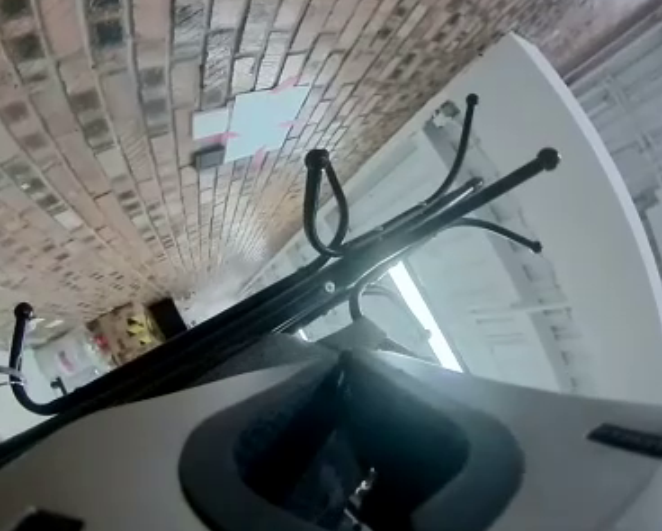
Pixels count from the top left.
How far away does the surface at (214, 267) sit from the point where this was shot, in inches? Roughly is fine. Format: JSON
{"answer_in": 87}

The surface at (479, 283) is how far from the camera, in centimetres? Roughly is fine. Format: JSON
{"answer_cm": 185}

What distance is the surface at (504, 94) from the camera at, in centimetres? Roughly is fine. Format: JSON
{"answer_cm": 88}

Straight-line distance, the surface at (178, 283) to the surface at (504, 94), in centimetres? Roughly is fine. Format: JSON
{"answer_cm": 241}

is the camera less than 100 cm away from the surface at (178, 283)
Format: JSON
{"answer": false}

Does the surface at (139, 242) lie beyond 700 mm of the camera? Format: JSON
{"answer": true}

